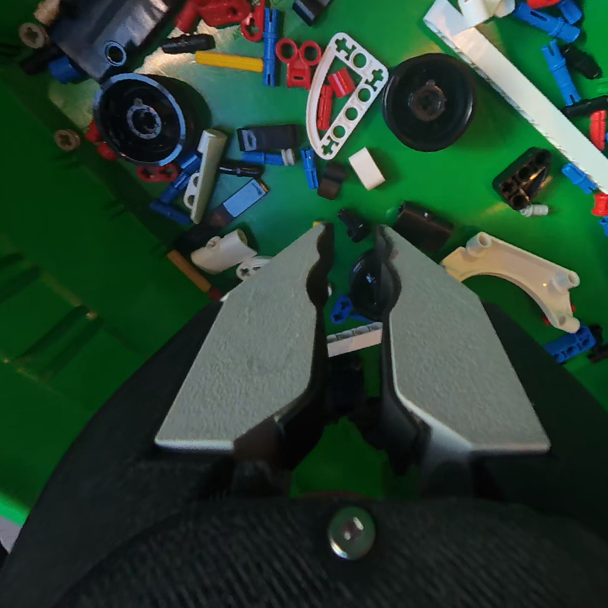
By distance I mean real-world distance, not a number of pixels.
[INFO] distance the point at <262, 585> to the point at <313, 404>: 2.9 cm
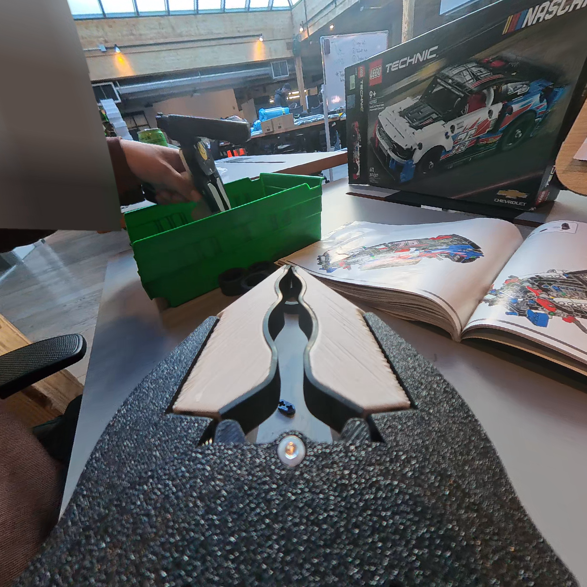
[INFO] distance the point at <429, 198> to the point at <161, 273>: 52.7 cm
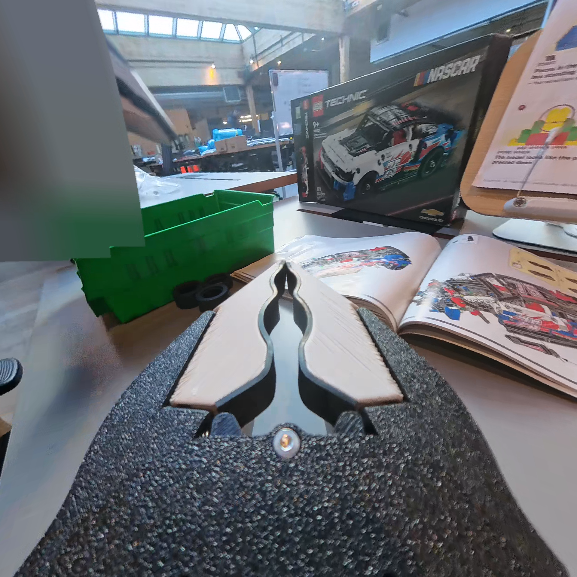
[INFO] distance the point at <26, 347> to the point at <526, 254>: 228.6 cm
